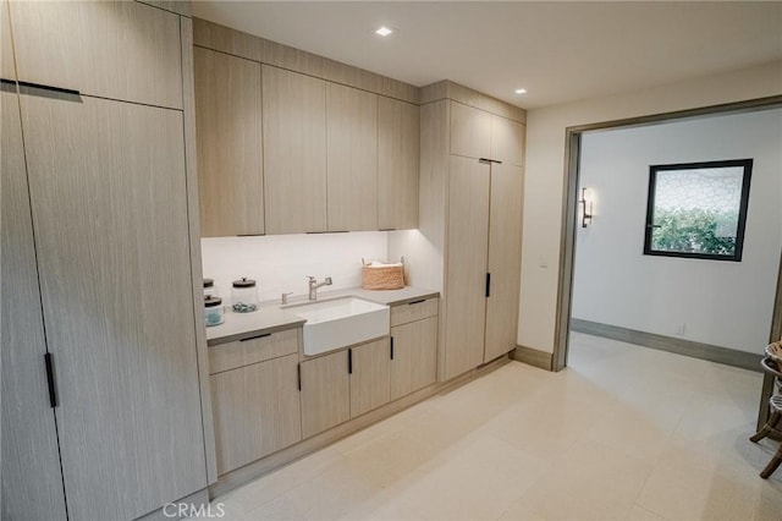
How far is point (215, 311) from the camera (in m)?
2.270
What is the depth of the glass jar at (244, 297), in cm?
260.9
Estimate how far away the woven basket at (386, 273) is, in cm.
333.0
